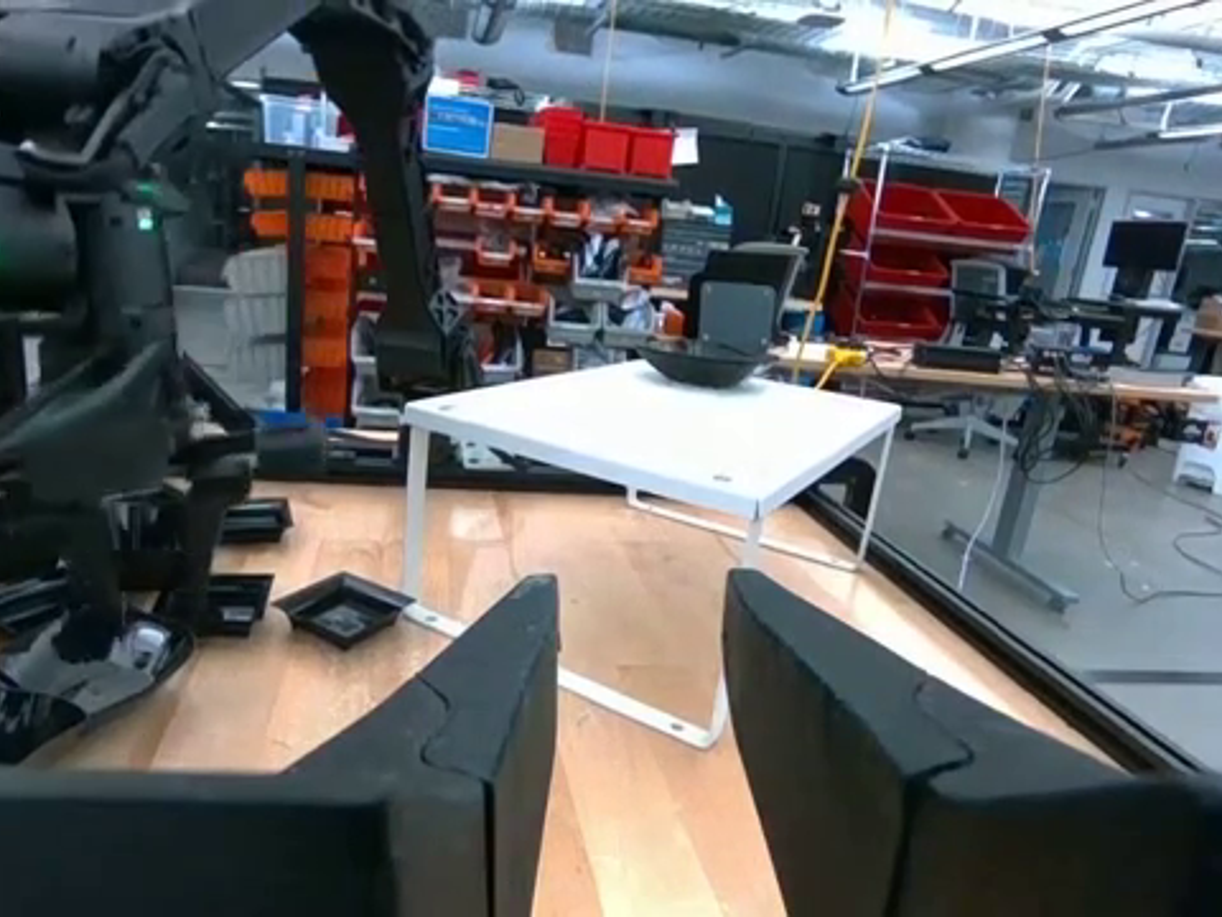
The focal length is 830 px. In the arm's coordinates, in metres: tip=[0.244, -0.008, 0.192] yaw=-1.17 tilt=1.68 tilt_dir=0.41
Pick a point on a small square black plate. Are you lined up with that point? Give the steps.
Small square black plate: at (342, 610)
Going straight down, the gripper lands: below the image
Gap right in the image ≈ -0.128 m
Gap up in the image ≈ 0.367 m
Image right, in the arm's axes = (cos(yaw), sin(yaw)) = (cos(-1.17), sin(-1.17)) = (0.390, -0.921)
Image up, in the arm's axes = (-sin(yaw), cos(yaw)) = (0.921, 0.390)
Move = gap right · image right + gap up · image up = -0.128 · (0.390, -0.921) + 0.367 · (0.921, 0.390) = (0.288, 0.261) m
Target = tip + move = (0.244, -0.008) + (0.288, 0.261) = (0.532, 0.253) m
Distance to move = √(0.288² + 0.261²) = 0.389 m
Lined up (within 0.02 m)? 0.389 ≥ 0.02, so no
